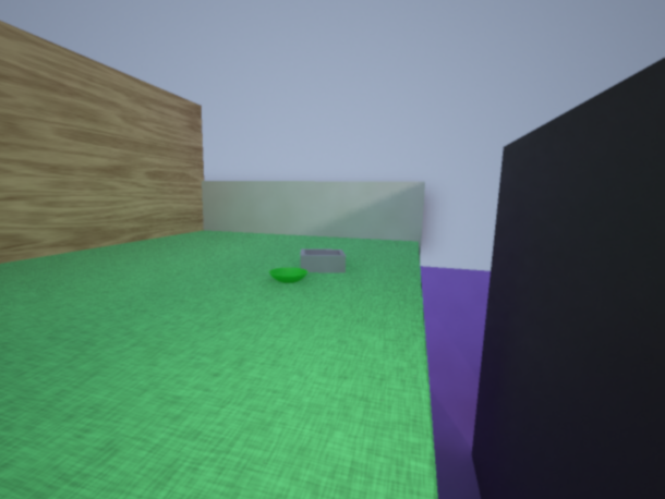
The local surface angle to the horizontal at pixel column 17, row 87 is 90°.
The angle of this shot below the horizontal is 9°.
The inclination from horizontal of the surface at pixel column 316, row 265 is 90°.
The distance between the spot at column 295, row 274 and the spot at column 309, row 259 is 2in.
